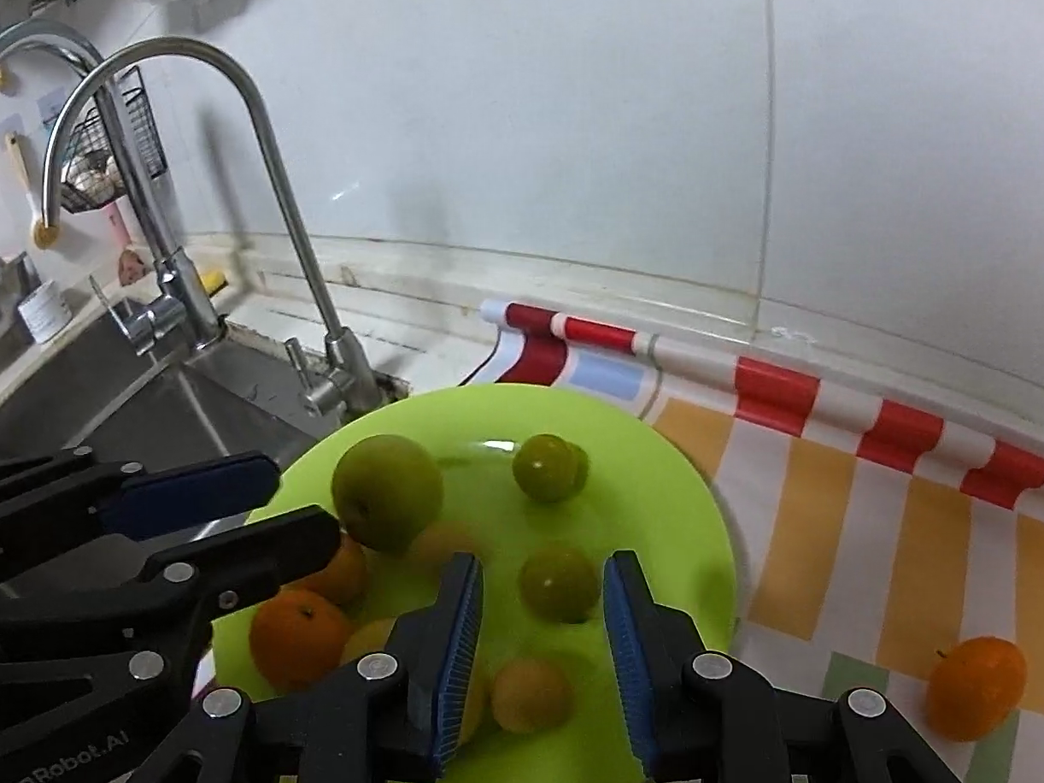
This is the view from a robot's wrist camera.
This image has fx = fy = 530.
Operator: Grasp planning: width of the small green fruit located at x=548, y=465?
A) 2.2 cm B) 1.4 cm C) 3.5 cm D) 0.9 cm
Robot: C)
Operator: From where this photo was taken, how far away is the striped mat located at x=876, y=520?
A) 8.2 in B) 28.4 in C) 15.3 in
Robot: A)
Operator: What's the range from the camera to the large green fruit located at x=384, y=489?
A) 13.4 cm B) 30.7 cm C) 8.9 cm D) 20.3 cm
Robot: D)
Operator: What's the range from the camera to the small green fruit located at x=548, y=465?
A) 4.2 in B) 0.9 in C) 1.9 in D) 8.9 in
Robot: D)
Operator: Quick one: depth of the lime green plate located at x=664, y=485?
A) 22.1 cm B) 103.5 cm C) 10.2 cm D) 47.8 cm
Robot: A)
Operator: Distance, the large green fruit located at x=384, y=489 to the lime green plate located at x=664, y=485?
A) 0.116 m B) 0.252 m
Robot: A)
